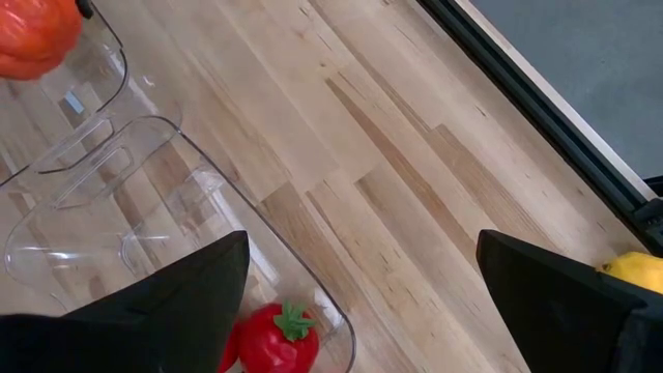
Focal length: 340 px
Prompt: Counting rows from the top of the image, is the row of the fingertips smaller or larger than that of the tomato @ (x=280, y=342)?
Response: smaller

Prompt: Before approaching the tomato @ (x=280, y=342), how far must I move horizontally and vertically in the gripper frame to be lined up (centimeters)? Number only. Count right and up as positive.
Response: -5.7, -15.6

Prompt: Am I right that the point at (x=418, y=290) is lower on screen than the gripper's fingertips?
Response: yes

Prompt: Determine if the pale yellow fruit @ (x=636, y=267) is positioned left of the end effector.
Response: no

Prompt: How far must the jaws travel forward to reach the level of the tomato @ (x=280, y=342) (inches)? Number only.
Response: 4.5

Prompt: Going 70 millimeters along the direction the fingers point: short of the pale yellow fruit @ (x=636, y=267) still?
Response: yes

